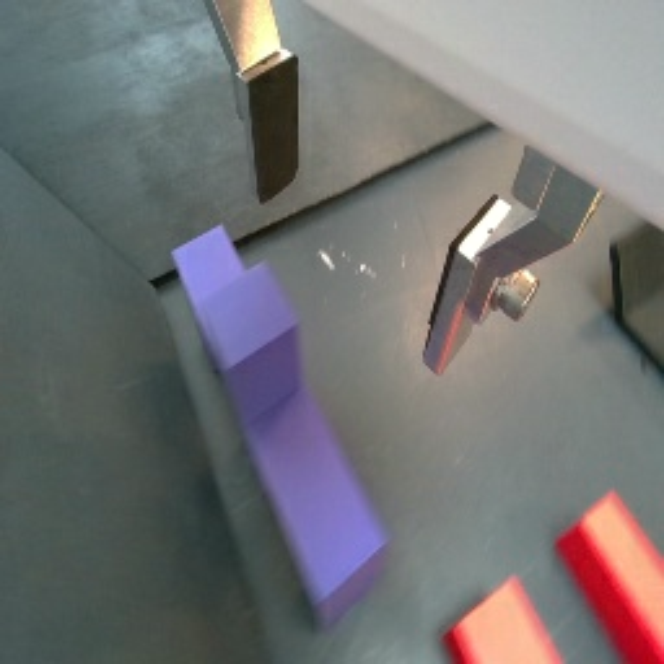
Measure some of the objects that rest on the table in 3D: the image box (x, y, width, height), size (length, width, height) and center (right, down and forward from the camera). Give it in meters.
1. purple block: [246, 389, 140, 236], [0.062, 0.033, 0.067], [-0.008, 0.067, 0.190] m

